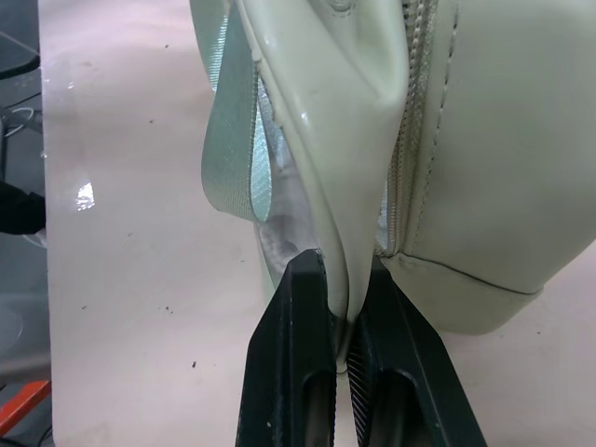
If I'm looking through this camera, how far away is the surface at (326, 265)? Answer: 64 mm.
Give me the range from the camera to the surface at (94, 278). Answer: It's roughly 210 mm from the lens.
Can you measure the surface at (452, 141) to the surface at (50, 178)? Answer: ~272 mm
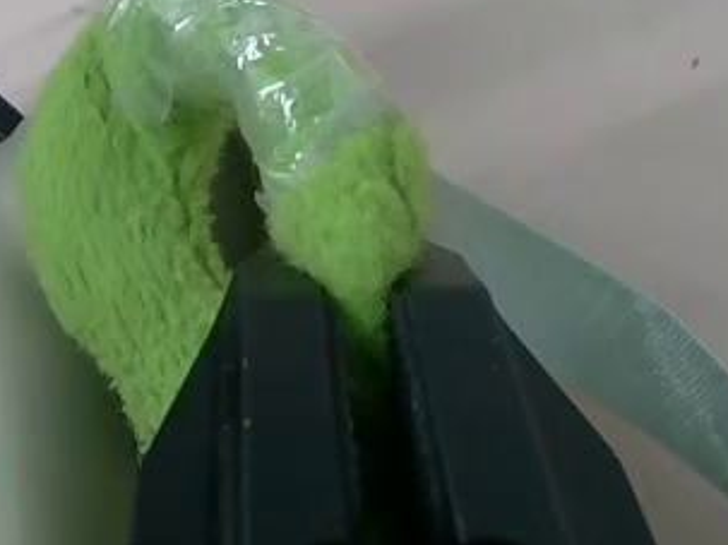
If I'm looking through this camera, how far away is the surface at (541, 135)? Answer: 309 mm.
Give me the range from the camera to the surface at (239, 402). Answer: It's roughly 67 mm from the lens.
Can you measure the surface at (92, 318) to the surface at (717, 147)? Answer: ~227 mm
